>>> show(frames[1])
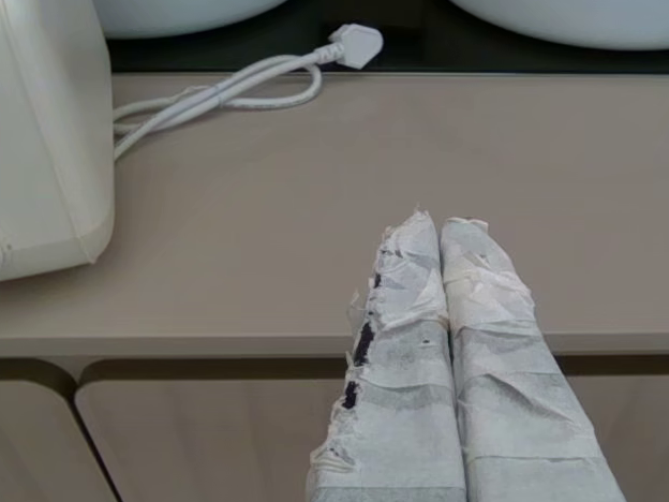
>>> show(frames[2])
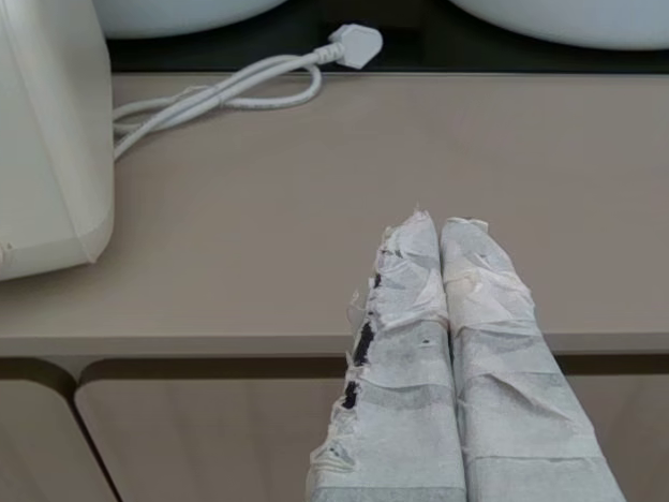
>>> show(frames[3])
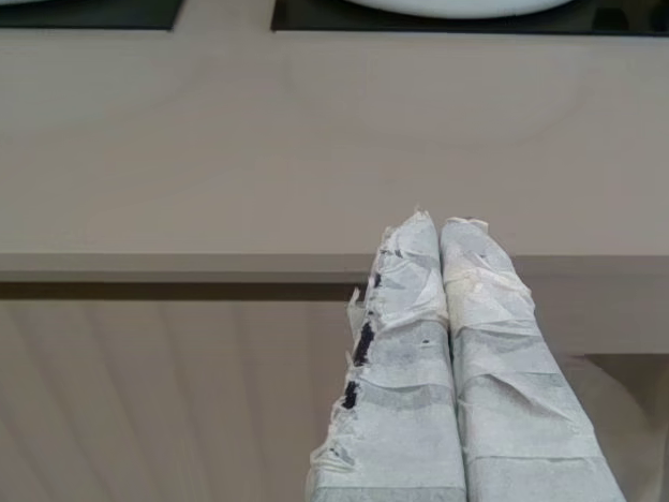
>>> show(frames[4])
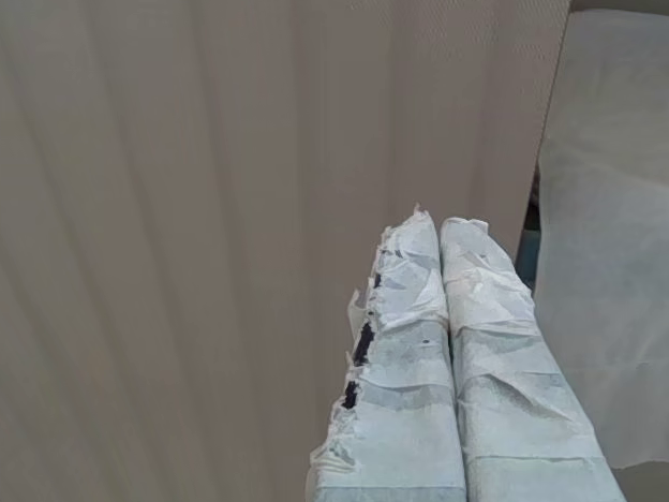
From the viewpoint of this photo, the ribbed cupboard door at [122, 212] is 15 inches away.
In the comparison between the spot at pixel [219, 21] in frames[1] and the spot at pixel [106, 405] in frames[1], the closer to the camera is the spot at pixel [106, 405] in frames[1].
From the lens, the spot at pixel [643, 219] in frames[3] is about 16 inches away.
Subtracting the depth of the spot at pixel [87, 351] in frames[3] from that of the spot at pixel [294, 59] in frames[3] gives 4 inches.
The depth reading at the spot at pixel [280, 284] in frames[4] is 16 inches.
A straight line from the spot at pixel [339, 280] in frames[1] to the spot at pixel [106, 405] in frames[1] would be 6 inches long.
